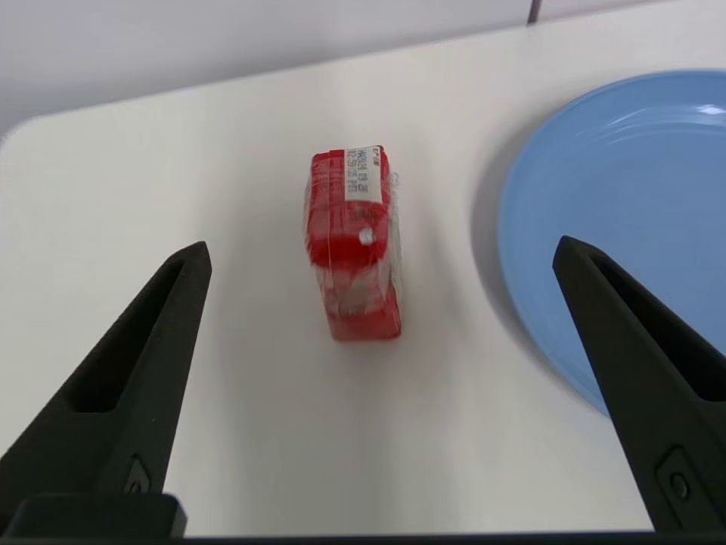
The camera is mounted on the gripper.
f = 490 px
What's the distance to point (268,89) from the camera position? In centimeters, please.
About 34 cm.

I'd like to know which is nearer the camera: point (619,520) or point (428,169).
Going with point (619,520).

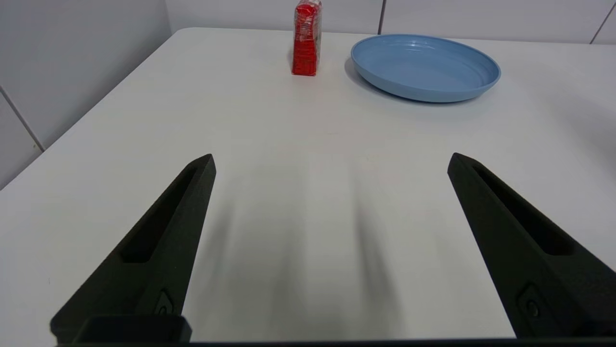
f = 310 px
What's the distance to point (217,226) from the camera position? In centimeters, please.
About 23 cm.

I'd like to know which is nearer the camera: point (58,241) or point (330,32).
Going with point (58,241).

